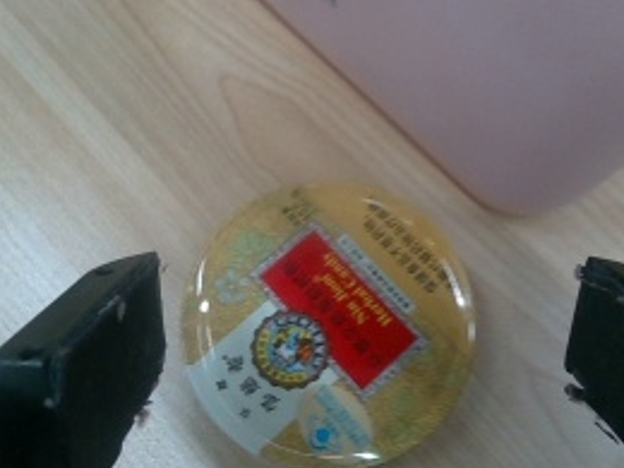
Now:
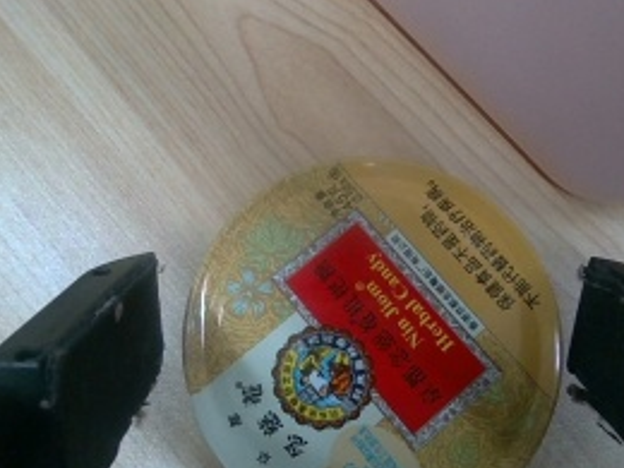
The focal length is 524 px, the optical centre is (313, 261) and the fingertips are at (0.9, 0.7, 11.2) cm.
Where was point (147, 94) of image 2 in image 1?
[147, 139]
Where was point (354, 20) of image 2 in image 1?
[313, 78]
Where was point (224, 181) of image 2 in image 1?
[210, 204]
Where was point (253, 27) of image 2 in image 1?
[232, 85]
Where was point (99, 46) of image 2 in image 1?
[108, 103]
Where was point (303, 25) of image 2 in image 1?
[273, 82]
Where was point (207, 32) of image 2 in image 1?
[195, 89]
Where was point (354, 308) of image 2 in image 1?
[313, 295]
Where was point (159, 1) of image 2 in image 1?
[156, 66]
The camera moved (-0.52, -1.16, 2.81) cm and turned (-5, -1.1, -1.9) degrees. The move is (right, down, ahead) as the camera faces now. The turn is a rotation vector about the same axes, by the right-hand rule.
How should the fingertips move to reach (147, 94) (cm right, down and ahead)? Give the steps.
Same point in image 1: (147, 139)
Lens distortion: small
Corrected for the turn = (147, 139) rotated by (5, 1.1, 1.9) degrees = (159, 85)
Shift in x = 159 - 147 = 12 px
Pixels from centre = 159 - 313 = -154 px
Depth = (focal length × move right - pixels from centre × move ahead) / shift = (524 × (-0.52) - (-154) × 2.81) / 12 = (-272.48 - (-432.74)) / 12 = 160.26 / 12 = 13.4 cm
Right of the camera = (x - centre x) × depth / focal length = (147 - 313) × 13.4 / 524 = -4.2 cm
Down from the camera = (y - centre y) × depth / focal length = (94 - 261) × 13.4 / 524 = -4.3 cm
Offset = (right, down, depth) - fingertips = (-4.2, -4.3, 13.4) - (0.9, 0.7, 11.2) = (-5.1, -5.0, 2.2) cm
Would closing now pinch that exact spot? no
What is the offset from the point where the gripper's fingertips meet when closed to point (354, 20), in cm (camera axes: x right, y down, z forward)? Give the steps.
Same point in image 1: (313, 78)
Lens distortion: small
Corrected for the turn = (313, 78) rotated by (5, 1.1, 1.9) degrees = (330, 25)
Shift in x = 330 - 354 = -24 px
Pixels from centre = 330 - 313 = 17 px
Depth = (focal length × move right - pixels from centre × move ahead) / shift = (524 × (-0.52) - 17 × 2.81) / (-24) = (-272.48 - 47.77) / (-24) = -320.25 / (-24) = 13.3 cm
Right of the camera = (x - centre x) × depth / focal length = (354 - 313) × 13.3 / 524 = 1.0 cm
Down from the camera = (y - centre y) × depth / focal length = (20 - 261) × 13.3 / 524 = -6.1 cm
Offset = (right, down, depth) - fingertips = (1.0, -6.1, 13.3) - (0.9, 0.7, 11.2) = (0.1, -6.8, 2.1) cm
Would closing now pinch that exact spot? no
